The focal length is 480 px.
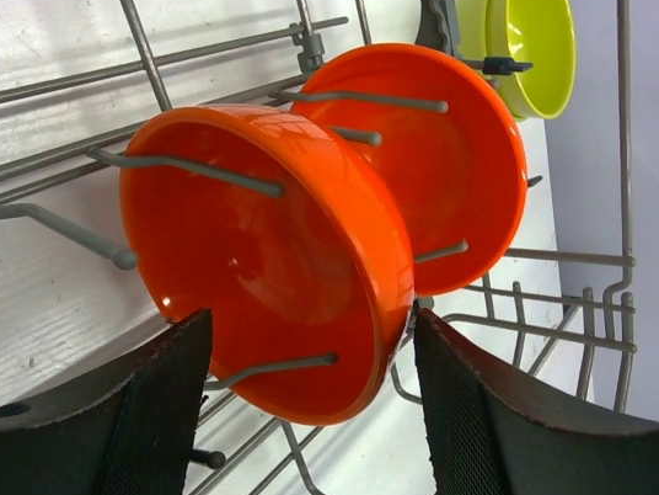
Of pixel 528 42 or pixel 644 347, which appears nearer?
pixel 528 42

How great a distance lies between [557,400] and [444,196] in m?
0.145

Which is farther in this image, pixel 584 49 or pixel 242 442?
pixel 584 49

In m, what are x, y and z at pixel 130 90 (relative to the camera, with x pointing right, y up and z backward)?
(-0.087, 0.068, -0.211)

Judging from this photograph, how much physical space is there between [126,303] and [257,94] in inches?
4.57

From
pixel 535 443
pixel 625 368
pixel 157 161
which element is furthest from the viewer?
pixel 625 368

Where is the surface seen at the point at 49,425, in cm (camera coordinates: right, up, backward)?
(-3.6, -2.3, -6.1)

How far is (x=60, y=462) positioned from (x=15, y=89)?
159 mm

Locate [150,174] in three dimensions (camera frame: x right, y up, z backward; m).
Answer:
(-0.061, 0.025, -0.164)

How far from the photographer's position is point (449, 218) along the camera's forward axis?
0.213m

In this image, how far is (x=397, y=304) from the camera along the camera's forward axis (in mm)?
127

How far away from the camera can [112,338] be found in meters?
0.203

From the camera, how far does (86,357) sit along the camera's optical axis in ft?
0.643

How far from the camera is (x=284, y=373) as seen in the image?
179 millimetres

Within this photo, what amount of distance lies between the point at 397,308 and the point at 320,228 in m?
0.060

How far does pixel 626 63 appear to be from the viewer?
20.6 cm

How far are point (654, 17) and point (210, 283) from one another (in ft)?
1.796

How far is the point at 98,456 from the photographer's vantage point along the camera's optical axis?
7.5cm

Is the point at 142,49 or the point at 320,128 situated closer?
the point at 320,128

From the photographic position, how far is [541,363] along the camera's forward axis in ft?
1.856

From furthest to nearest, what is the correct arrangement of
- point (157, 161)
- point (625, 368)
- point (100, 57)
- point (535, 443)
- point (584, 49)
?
point (584, 49) > point (625, 368) > point (100, 57) > point (157, 161) > point (535, 443)

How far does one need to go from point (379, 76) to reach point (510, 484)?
0.167 meters

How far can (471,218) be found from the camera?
205mm
